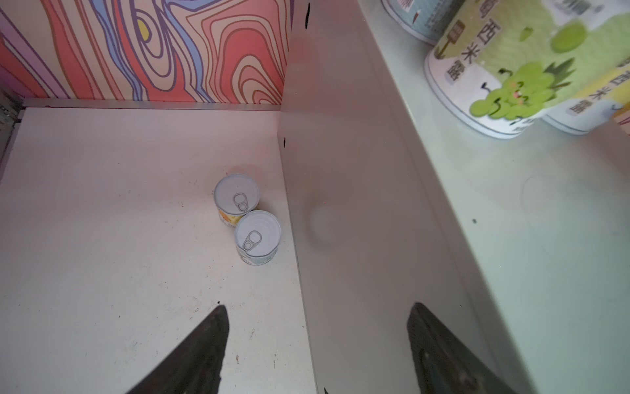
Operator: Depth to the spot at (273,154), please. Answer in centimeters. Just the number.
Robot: 50.2
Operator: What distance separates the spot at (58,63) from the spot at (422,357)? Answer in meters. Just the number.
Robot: 0.662
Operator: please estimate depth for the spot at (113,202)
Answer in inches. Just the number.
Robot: 14.9
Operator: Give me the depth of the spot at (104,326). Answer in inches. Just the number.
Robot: 12.2
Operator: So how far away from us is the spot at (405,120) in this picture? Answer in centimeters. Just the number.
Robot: 11.9
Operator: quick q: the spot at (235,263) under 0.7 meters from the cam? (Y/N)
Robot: Y
